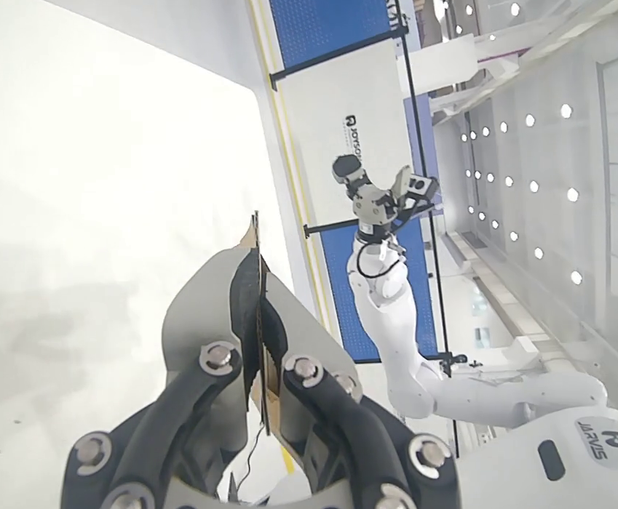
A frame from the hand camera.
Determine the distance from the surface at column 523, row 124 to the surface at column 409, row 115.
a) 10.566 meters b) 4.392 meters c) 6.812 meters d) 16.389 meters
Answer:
b
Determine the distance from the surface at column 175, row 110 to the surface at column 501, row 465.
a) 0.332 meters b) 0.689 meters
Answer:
b
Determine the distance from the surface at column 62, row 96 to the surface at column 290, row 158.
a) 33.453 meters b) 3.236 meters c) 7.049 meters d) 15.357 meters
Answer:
b
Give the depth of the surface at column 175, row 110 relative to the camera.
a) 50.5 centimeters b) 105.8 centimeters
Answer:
a
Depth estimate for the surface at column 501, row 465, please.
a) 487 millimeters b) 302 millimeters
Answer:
a
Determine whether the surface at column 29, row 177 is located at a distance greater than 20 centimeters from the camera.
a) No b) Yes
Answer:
b
